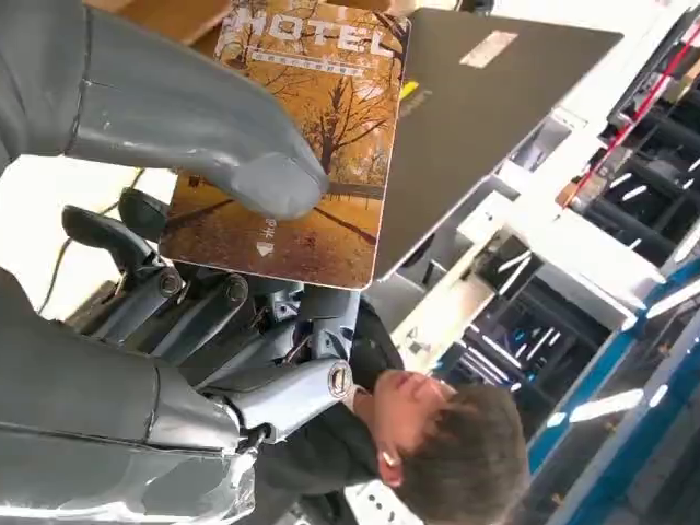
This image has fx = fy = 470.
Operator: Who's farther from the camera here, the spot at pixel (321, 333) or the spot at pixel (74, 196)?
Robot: the spot at pixel (74, 196)
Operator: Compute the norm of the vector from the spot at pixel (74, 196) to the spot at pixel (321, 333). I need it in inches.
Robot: 13.5 inches
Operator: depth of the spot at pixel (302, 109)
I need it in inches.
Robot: 4.9 inches
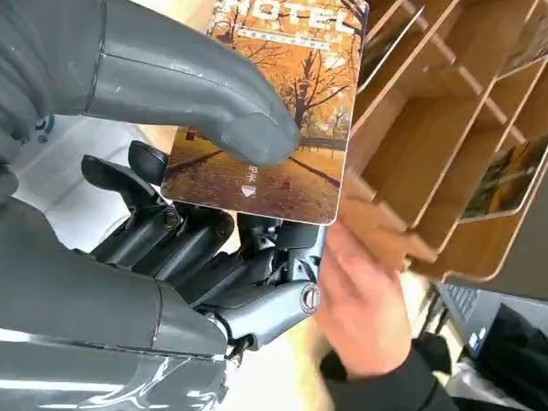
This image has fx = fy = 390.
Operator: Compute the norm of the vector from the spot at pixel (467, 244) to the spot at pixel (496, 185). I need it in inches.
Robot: 1.6 inches
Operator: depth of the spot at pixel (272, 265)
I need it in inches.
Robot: 5.3 inches
